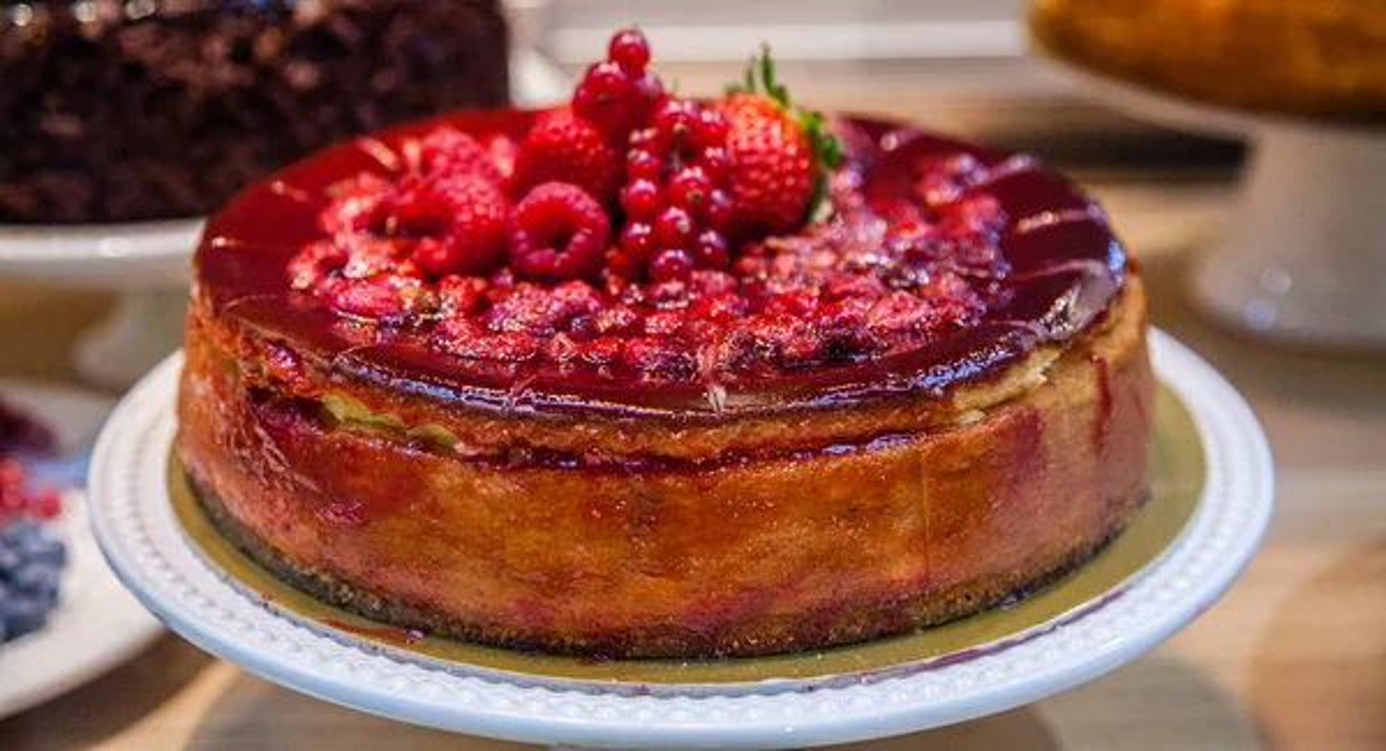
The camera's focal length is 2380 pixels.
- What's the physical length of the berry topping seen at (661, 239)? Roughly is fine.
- 18 centimetres
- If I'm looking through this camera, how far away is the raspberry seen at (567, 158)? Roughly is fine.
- 61 centimetres
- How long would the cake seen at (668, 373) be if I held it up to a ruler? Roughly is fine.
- 23 centimetres
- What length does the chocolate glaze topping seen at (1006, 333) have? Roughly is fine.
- 23 centimetres
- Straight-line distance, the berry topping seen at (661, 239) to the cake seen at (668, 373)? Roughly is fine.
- 6 centimetres
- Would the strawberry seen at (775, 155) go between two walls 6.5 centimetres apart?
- Yes
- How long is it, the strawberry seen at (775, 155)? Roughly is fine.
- 5 centimetres
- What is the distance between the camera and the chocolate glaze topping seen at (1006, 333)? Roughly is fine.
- 57 centimetres
